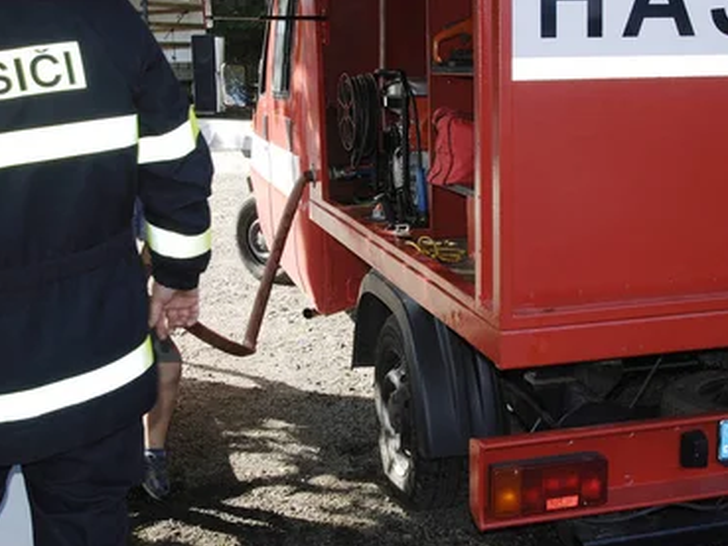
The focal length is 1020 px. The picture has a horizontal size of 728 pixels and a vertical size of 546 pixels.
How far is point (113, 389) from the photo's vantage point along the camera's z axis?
7.34 ft

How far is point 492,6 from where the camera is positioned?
96.4 inches

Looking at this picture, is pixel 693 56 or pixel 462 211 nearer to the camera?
pixel 693 56

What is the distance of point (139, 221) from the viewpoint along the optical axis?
163 inches

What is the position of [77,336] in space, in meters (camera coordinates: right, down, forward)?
(-0.59, 0.13, 2.16)

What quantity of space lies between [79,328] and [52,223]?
0.23m

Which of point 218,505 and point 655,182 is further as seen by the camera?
point 218,505

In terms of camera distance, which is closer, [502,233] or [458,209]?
[502,233]

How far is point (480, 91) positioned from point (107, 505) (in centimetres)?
132

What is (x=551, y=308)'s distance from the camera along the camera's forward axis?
260 centimetres

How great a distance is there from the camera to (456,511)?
4.02m

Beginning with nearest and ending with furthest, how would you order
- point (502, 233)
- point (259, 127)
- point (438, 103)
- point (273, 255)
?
point (502, 233)
point (438, 103)
point (273, 255)
point (259, 127)

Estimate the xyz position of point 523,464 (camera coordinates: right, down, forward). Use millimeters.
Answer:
(439, 524, 2801)

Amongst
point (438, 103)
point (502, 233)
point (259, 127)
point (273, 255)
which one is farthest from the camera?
point (259, 127)

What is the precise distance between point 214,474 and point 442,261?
1658mm

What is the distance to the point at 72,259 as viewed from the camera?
2136mm

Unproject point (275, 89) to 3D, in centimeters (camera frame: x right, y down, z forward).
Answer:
(-54, -112, 624)

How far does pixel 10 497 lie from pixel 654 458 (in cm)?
179

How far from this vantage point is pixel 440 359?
334cm

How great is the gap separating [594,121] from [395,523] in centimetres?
198

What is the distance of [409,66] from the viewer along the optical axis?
518 centimetres

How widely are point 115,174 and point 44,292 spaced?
0.93ft

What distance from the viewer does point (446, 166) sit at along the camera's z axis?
362 cm
